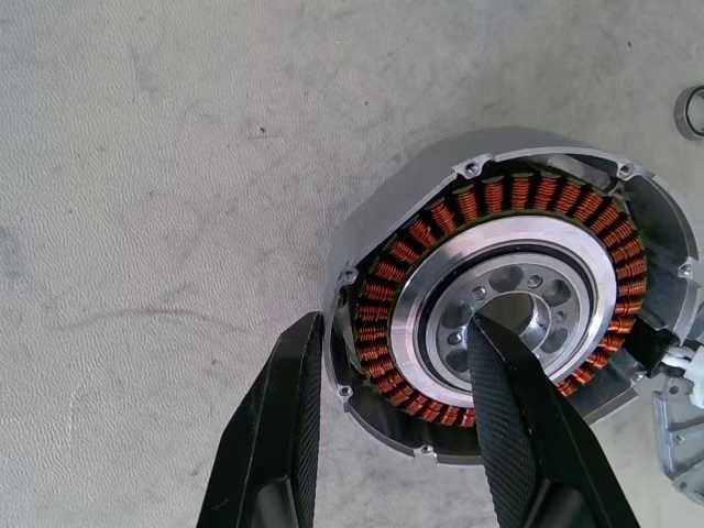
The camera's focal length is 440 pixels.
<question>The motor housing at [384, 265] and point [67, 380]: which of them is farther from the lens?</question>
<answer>point [67, 380]</answer>
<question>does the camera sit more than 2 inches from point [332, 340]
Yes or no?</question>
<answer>yes</answer>
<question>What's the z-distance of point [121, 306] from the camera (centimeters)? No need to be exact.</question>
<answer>12</answer>
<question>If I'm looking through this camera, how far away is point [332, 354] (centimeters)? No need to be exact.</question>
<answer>10</answer>
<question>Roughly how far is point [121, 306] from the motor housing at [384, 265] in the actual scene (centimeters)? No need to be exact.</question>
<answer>8</answer>
